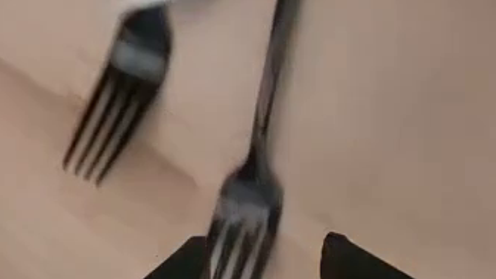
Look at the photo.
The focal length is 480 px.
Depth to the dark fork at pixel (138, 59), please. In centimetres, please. 18.6
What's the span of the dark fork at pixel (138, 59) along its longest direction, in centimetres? 7.8
